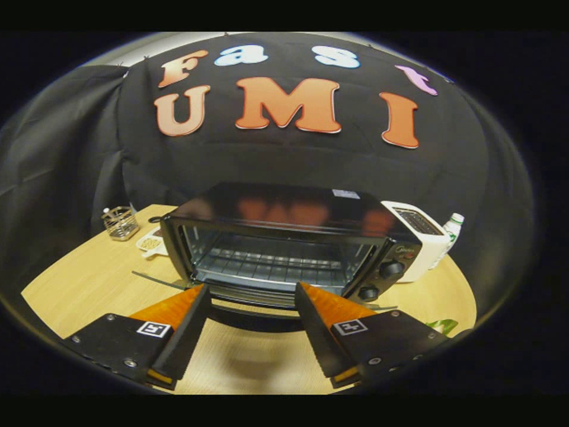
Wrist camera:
Can you tell if point (227, 337) is more than 20 inches away from the camera?
Answer:
nope
Find the real distance, not the image one, between the black toaster oven at (283, 207) and the small white dish at (152, 242).
Answer:
20.0 inches
The small white dish at (152, 242) — depth?
Answer:
21.1 inches
